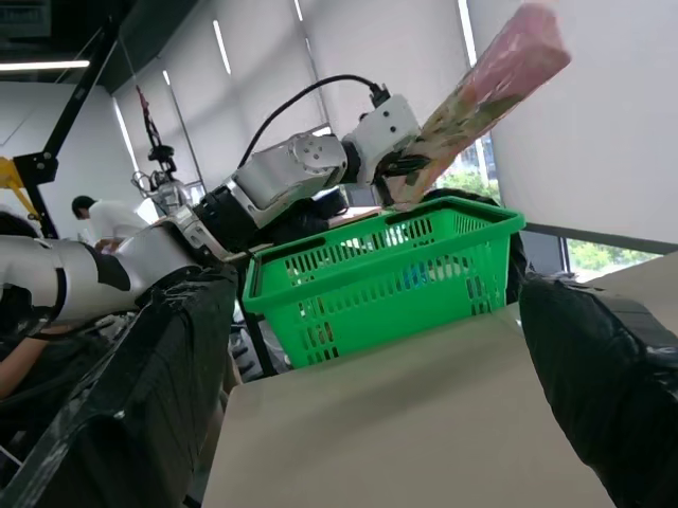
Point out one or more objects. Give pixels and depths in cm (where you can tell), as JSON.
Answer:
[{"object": "packet", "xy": [487, 90], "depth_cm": 35.0}, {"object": "person", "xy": [105, 218]}]

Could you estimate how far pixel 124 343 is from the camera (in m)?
0.065

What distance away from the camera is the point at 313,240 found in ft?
2.648

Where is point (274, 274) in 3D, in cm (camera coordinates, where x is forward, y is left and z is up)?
(79.2, 11.0, -3.8)

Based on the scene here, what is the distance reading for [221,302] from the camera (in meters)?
0.091

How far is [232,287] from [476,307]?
0.552 meters

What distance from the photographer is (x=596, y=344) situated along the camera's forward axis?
0.231 ft

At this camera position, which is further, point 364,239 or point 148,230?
point 364,239

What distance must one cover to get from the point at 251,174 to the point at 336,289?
0.234 metres

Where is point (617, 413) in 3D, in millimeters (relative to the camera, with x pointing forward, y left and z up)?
(66, -45, -25)

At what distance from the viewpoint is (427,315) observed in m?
0.595

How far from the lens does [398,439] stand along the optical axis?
38.6cm

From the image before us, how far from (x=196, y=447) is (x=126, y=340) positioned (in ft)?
0.079

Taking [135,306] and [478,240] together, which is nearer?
[135,306]

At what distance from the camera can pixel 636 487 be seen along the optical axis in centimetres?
6.5

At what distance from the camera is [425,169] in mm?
419

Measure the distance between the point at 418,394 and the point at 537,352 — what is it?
14.85 inches

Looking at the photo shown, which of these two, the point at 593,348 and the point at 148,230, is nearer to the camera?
the point at 593,348
